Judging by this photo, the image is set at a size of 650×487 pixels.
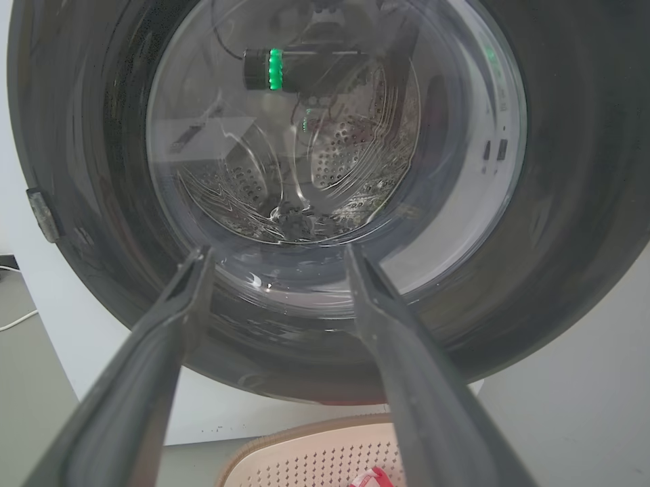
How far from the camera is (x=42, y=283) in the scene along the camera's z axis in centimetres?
31.8

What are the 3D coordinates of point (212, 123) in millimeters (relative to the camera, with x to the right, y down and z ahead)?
(-112, -120, 316)

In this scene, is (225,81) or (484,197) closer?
(225,81)

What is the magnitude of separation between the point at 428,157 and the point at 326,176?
0.115 meters

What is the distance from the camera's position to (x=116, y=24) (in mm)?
215

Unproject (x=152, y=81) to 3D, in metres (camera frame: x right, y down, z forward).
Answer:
(-0.145, -0.137, 0.259)

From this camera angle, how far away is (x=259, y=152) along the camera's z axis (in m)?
0.352

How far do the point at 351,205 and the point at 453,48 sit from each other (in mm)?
188

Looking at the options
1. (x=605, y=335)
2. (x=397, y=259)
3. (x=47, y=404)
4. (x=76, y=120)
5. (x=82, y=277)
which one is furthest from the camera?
(x=605, y=335)

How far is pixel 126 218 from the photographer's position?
28.9 centimetres

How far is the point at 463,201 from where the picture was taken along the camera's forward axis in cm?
39.8

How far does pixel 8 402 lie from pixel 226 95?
728 mm

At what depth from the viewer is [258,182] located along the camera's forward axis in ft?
1.215

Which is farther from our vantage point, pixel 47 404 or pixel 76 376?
pixel 47 404

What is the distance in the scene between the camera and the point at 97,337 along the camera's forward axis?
14.41 inches

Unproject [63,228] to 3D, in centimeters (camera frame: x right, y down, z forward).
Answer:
(-22.9, -1.3, 26.3)

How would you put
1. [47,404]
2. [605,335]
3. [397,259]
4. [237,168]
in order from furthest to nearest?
[605,335] → [47,404] → [397,259] → [237,168]

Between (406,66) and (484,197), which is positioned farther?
(484,197)

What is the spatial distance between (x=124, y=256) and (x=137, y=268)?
0.057ft

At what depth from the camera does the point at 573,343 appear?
2.688 feet

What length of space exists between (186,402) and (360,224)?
0.345 metres

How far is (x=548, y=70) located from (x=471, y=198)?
0.505 feet

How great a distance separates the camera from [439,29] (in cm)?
30.0
